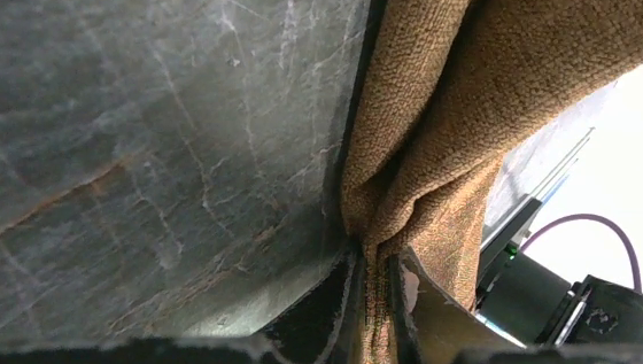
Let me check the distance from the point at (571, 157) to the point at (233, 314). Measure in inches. Close to 20.7 in.
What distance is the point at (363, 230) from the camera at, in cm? 12.9 cm from the camera.
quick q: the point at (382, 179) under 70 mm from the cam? No
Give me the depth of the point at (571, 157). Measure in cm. The depth is 54.1 cm.
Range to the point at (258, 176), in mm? It's roughly 96 mm from the lens.
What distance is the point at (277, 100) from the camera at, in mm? It's about 89 mm away.
